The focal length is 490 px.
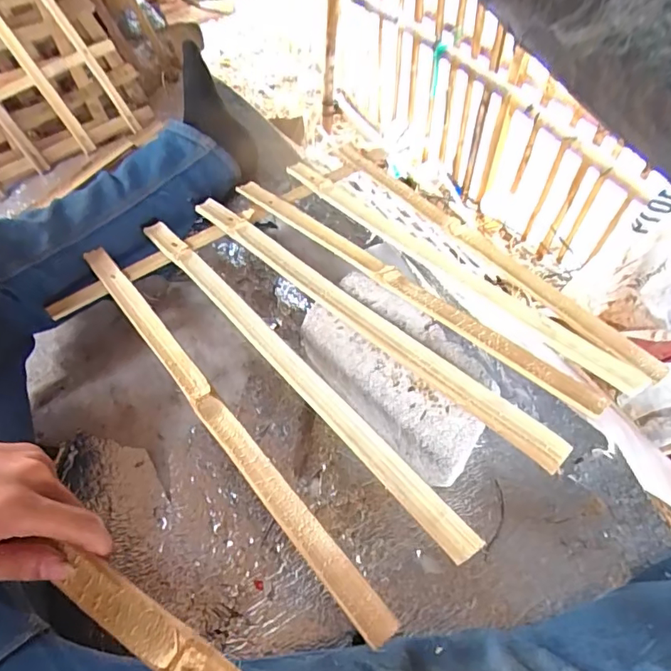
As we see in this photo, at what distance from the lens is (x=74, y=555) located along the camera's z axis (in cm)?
28.4

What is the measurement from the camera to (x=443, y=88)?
1.575 meters

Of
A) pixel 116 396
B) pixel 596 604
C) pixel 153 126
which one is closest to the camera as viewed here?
pixel 596 604

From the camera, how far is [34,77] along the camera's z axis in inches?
29.86

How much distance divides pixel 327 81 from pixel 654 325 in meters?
1.387

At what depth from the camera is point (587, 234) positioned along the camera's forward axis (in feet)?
4.546

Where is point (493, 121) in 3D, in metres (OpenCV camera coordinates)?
(0.438, -0.595, 1.424)

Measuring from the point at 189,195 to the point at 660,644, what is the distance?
0.694m

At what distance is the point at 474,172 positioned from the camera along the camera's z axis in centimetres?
161.3

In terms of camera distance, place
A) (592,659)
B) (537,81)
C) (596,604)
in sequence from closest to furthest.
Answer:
(592,659) < (596,604) < (537,81)

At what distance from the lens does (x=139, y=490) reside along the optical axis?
509 millimetres

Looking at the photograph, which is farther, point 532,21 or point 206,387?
point 532,21

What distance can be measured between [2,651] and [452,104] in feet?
5.389

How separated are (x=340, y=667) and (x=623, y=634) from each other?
0.752ft

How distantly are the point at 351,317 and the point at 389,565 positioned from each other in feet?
0.833

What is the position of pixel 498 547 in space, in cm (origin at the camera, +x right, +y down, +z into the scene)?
(16.2, 21.2, 48.7)

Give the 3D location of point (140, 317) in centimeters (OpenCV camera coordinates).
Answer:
(-21.0, -1.9, 52.0)

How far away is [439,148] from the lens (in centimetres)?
169.3

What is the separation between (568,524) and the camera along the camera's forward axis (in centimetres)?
50.6

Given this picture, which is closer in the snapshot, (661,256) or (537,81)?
(661,256)

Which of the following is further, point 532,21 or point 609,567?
point 532,21

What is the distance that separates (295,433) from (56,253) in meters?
0.345

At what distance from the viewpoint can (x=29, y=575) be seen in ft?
0.886
